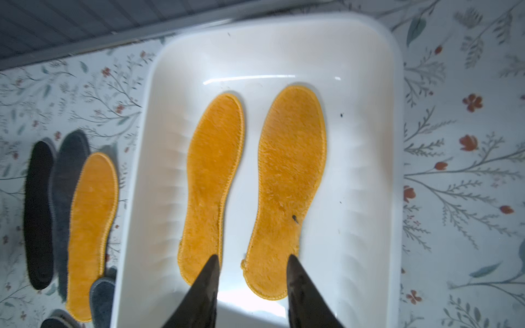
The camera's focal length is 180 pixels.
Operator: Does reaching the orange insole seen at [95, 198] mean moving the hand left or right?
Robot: Left.
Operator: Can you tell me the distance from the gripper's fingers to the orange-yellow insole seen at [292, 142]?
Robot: Approx. 145mm.
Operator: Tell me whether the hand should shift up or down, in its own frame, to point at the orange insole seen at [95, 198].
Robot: Down.
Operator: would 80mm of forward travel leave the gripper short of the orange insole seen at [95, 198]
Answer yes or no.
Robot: Yes.
